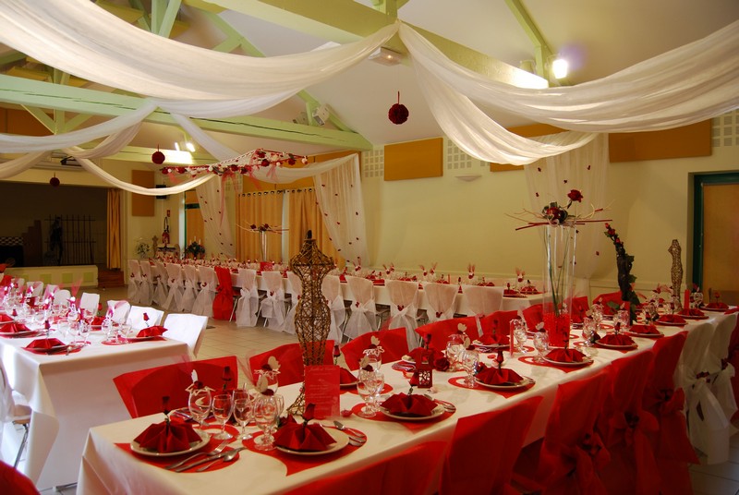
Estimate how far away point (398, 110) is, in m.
5.906
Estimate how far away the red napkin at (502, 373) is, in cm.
294.3
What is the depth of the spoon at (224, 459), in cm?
200.0
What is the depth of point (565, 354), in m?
3.436
